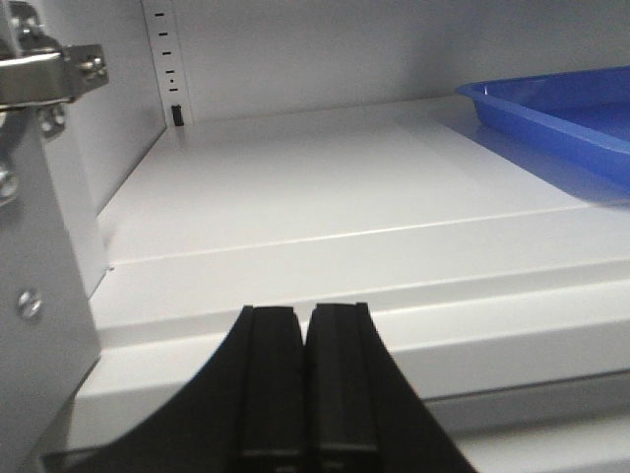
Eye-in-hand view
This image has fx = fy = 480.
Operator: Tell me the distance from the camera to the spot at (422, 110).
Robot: 54.0 centimetres.
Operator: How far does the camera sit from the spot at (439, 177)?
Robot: About 33.4 centimetres from the camera.
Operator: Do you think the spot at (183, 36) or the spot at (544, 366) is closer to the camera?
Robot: It looks like the spot at (544, 366) is nearer.
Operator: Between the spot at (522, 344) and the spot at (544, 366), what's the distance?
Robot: Around 1.4 centimetres, point to point.
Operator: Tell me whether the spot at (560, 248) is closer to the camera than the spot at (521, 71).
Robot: yes
